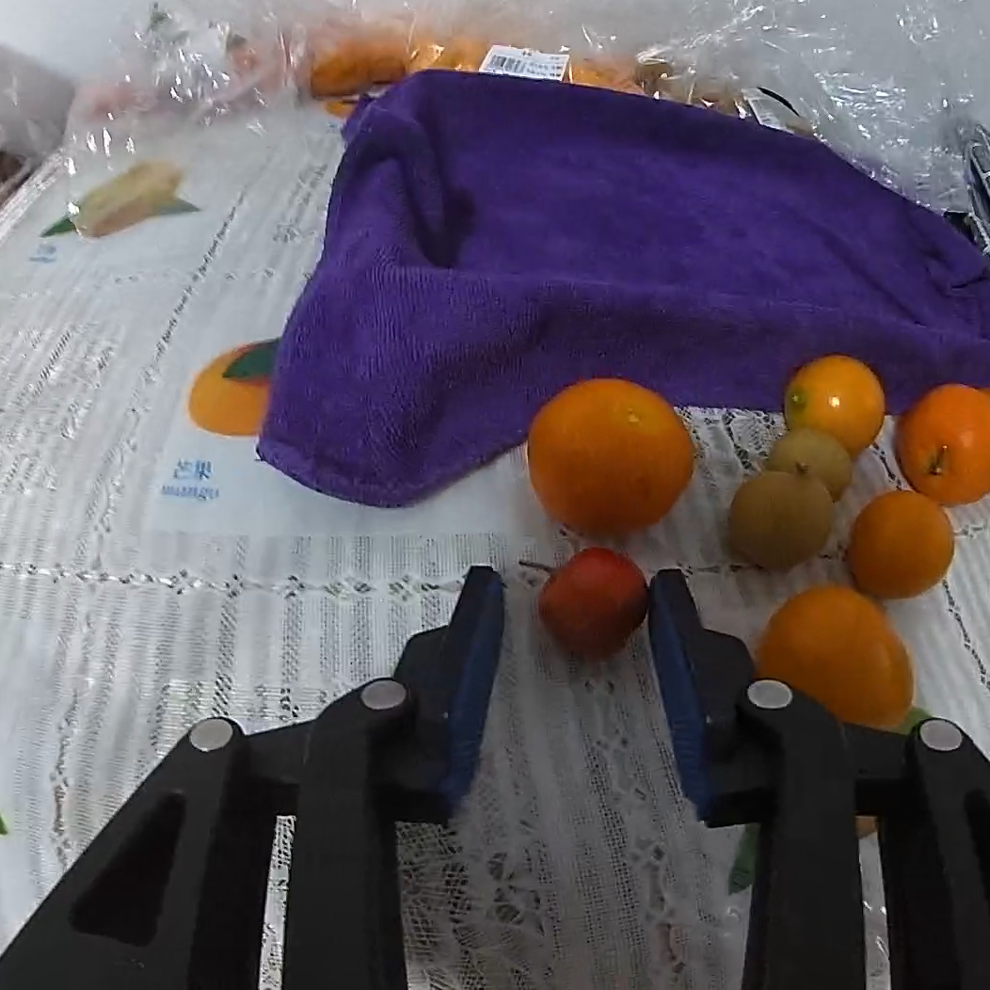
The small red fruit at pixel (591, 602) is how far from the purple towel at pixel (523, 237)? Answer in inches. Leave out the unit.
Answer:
6.2
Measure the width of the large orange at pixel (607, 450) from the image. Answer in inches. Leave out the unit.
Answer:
1.5
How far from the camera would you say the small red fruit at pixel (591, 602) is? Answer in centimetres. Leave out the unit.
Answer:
11.3
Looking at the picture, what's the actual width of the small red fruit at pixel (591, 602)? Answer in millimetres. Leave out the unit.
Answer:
22
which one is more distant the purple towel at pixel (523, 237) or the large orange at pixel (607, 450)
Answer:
purple towel
